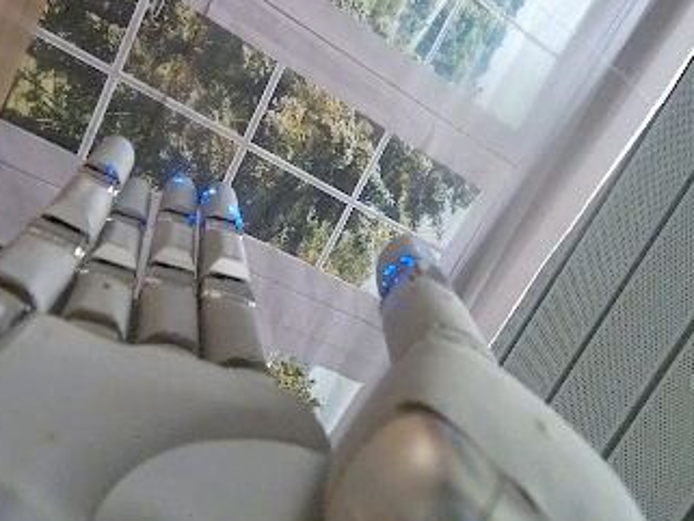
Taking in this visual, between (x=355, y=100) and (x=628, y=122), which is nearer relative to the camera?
(x=355, y=100)

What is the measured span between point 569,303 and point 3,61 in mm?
1568

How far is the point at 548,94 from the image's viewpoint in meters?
0.839

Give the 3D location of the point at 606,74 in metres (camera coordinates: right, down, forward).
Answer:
(0.403, -0.279, 0.862)

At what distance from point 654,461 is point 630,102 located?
2.780 feet

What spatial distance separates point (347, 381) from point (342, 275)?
19.4 cm

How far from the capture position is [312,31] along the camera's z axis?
663 mm

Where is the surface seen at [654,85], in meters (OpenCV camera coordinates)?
(0.477, -0.263, 0.877)

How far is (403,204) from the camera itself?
813 millimetres

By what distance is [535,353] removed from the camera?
64.24 inches

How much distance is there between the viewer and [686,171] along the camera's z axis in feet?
5.000

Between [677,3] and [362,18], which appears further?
[677,3]

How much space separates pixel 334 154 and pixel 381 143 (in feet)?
0.254

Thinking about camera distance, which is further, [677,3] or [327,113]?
[677,3]

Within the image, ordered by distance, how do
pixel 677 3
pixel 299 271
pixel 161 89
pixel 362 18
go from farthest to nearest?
pixel 677 3 > pixel 299 271 > pixel 362 18 > pixel 161 89

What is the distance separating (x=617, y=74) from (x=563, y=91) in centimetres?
8.8

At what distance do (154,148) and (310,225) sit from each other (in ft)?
0.864

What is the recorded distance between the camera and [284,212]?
738mm

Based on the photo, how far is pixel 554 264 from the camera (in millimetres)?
1693

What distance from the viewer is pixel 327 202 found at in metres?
0.760

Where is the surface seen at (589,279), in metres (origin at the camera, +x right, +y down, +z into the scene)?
(0.683, 0.047, 1.593)

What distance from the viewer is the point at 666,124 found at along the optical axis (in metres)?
1.598

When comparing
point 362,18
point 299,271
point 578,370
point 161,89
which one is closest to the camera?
point 161,89
